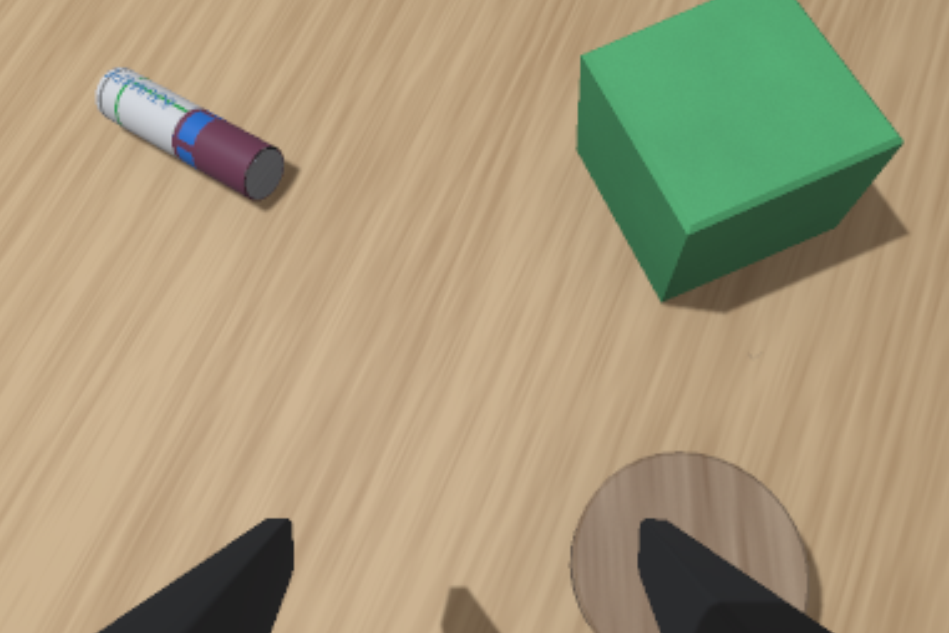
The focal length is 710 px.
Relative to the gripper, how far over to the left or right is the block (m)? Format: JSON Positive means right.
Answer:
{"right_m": 0.061}
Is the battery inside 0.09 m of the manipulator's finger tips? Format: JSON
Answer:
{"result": false}
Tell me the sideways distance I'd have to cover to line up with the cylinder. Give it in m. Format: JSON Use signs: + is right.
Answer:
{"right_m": 0.053}
